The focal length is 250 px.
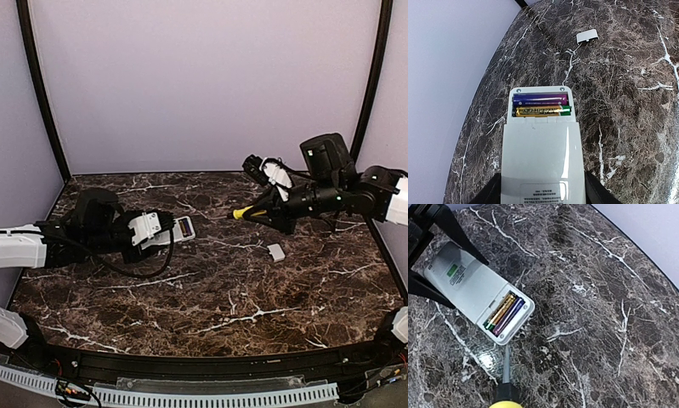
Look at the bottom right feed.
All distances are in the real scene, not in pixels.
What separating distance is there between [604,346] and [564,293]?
0.130 m

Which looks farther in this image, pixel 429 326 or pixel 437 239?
pixel 437 239

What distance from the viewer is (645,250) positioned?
0.633 metres

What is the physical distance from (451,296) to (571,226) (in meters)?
0.467

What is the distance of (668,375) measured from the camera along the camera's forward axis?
1.324 feet

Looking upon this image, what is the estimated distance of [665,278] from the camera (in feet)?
1.856

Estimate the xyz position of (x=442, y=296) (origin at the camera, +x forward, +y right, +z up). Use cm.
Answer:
(25.2, -10.8, 1.1)

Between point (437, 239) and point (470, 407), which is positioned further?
point (437, 239)

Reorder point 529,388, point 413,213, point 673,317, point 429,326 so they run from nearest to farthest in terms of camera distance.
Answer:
1. point 413,213
2. point 529,388
3. point 429,326
4. point 673,317

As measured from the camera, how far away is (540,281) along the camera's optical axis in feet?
1.630

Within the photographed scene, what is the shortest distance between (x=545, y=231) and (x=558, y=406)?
0.425 meters

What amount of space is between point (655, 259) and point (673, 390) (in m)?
0.352

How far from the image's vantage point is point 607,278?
53.1cm

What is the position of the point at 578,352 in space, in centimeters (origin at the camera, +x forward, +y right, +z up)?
(40.9, 6.0, -7.8)

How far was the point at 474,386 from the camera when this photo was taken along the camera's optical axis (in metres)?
0.349

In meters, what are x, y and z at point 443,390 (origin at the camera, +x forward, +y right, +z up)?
(0.335, -0.150, -0.128)

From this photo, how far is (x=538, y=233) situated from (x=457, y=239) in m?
0.393

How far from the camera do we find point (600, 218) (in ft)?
2.257

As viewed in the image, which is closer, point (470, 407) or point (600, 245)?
point (470, 407)

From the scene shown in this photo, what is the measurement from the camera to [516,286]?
1.582 feet

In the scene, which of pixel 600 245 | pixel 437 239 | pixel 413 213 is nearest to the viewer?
pixel 413 213

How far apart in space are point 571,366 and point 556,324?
84 mm

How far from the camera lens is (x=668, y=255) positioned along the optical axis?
0.570 meters
